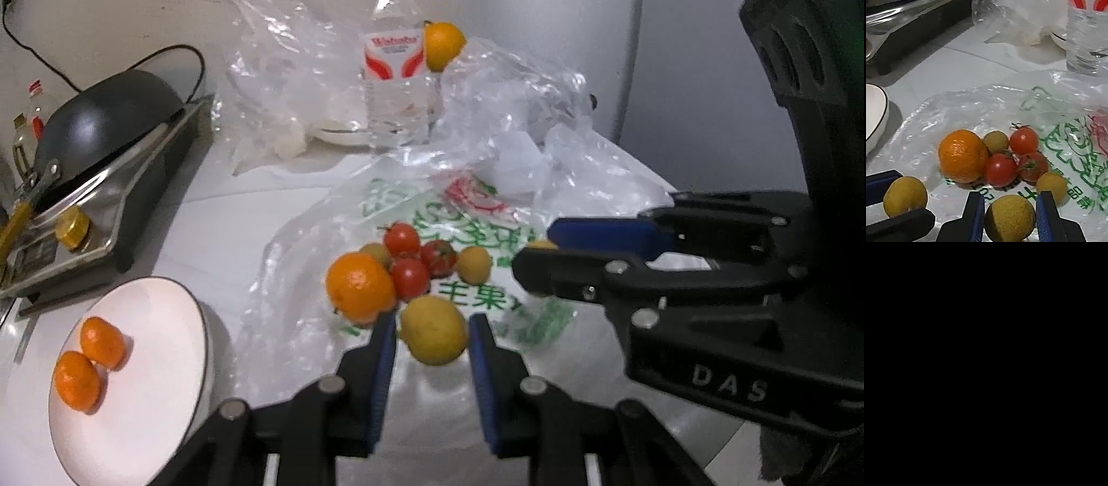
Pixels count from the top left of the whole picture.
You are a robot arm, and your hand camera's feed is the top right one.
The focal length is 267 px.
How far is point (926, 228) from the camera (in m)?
0.127
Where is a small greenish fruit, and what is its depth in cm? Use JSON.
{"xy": [996, 141], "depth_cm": 24.2}
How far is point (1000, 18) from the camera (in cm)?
41.8
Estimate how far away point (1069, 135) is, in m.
0.251
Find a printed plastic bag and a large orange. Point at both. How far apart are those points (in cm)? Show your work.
Printed plastic bag: at (1083, 149), depth ~ 23.9 cm
Large orange: at (962, 155), depth ~ 21.1 cm
Difference across the image ~ 10.5 cm
Depth difference = 23.9 - 21.1 = 2.8 cm
Straight-line distance = sqrt(difference across the image**2 + depth difference**2) = sqrt(10.5**2 + 2.8**2) = 10.9 cm
